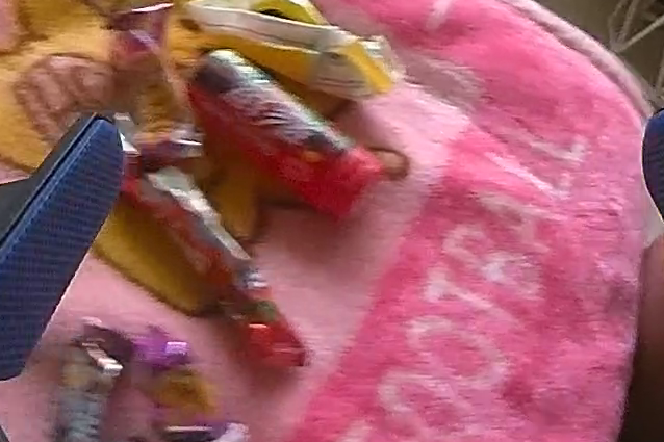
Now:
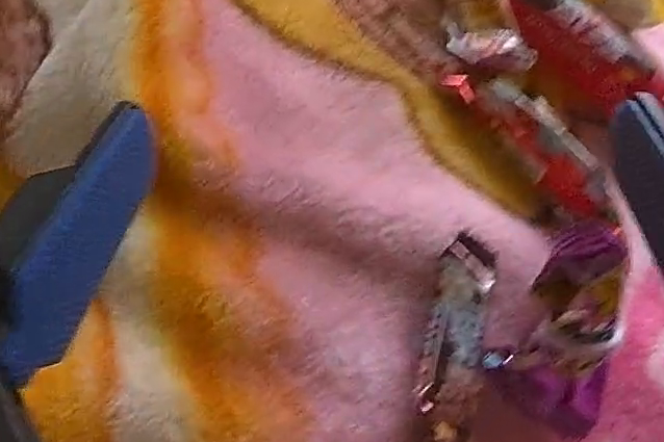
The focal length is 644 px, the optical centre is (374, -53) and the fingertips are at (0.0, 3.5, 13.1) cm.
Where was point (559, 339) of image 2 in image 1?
[154, 436]
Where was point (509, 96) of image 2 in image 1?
[167, 187]
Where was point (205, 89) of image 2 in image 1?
out of view
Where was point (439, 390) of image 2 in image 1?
out of view
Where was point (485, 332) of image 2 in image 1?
[107, 420]
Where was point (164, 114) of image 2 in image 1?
out of view
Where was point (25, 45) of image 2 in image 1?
out of view
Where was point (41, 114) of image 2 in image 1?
out of view
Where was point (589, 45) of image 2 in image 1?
[267, 127]
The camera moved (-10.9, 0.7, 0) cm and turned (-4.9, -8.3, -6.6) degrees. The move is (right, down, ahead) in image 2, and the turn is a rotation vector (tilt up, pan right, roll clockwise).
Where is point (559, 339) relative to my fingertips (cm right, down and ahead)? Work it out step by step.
Same point in image 1: (154, 436)
Lens distortion: too large to triangulate
Depth ≈ 15.2 cm
Right of the camera ≈ 5.2 cm
Down from the camera ≈ 11.1 cm
Offset = (right, down, depth) − fingertips = (5.2, 11.1, 15.2) − (0.0, 3.5, 13.1) = (5.2, 7.6, 2.1) cm
Would closing now pinch that exact spot? no
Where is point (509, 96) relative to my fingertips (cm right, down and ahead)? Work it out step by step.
Same point in image 1: (167, 187)
Lens distortion: too large to triangulate
Depth ≈ 24.4 cm
Right of the camera ≈ 5.3 cm
Down from the camera ≈ 5.9 cm
Offset = (right, down, depth) − fingertips = (5.3, 5.9, 24.4) − (0.0, 3.5, 13.1) = (5.3, 2.4, 11.3) cm
Would closing now pinch that exact spot? no
